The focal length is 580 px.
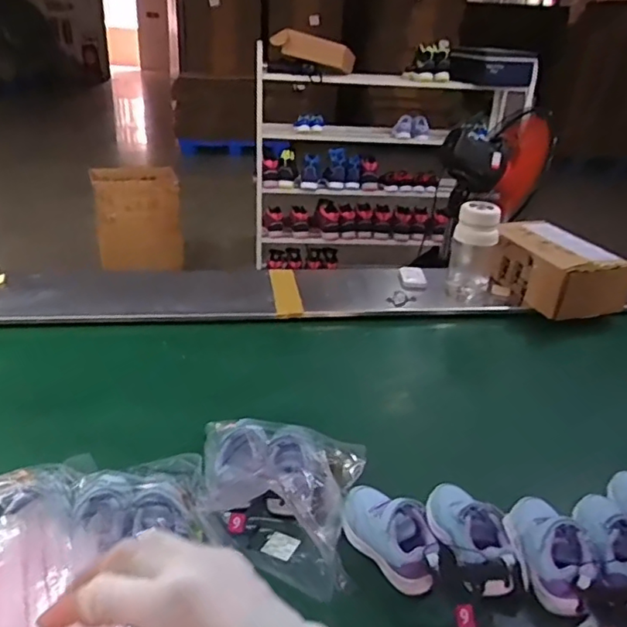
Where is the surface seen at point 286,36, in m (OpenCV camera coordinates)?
(-0.099, -1.027, 2.135)

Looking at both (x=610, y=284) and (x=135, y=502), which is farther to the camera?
(x=610, y=284)

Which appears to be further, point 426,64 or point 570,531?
point 426,64

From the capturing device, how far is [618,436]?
4.766ft

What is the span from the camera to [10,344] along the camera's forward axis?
1089 millimetres

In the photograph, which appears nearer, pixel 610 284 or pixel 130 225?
pixel 610 284

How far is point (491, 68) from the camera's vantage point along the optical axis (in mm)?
2099

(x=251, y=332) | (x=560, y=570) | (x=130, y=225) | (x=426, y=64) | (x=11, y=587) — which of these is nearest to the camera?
(x=11, y=587)

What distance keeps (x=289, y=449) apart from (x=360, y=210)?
1.917 meters

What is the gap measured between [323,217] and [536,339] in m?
1.388

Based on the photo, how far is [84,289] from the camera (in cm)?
128.9

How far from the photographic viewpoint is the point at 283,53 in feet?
7.179

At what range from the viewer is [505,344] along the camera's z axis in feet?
4.417

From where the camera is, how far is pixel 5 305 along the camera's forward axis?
1.229 metres

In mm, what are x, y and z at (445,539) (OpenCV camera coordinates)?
(162, 277, 706)

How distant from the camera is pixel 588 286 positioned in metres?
1.278

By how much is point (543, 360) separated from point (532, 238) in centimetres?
30.1

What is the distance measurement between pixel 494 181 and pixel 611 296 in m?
0.693

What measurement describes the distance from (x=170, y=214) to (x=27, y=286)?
4.765ft

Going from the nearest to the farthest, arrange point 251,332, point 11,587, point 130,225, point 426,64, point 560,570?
point 11,587 → point 560,570 → point 251,332 → point 426,64 → point 130,225

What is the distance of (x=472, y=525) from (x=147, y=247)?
233.4 centimetres

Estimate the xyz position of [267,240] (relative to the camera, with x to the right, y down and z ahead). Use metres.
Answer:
(-0.209, -0.333, 2.616)

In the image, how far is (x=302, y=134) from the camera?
7.707ft
